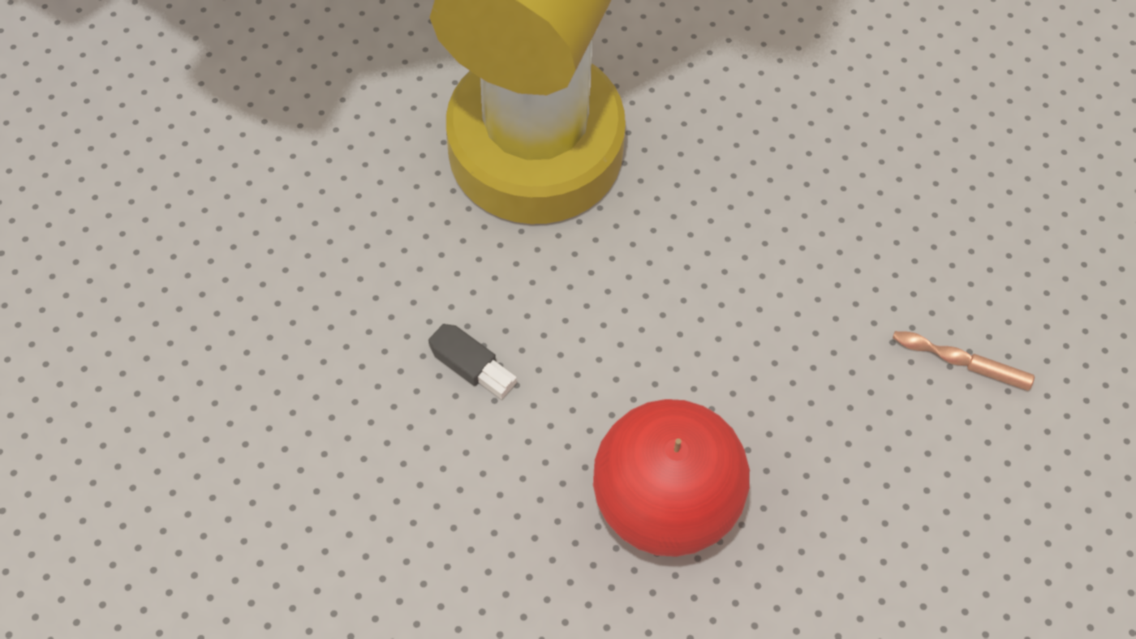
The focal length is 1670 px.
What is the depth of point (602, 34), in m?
0.923
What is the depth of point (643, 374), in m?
0.830
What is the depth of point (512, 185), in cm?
83.8
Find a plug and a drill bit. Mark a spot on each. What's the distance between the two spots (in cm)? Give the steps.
Plug: at (470, 359), depth ≈ 81.9 cm
Drill bit: at (968, 360), depth ≈ 82.9 cm
Gap in the image plane ≈ 24.7 cm
Depth gap = 82.9 − 81.9 = 1.0 cm
Distance = √(gap in the image plane² + depth gap²) = √(24.7² + 1.0²) = 24.7 cm
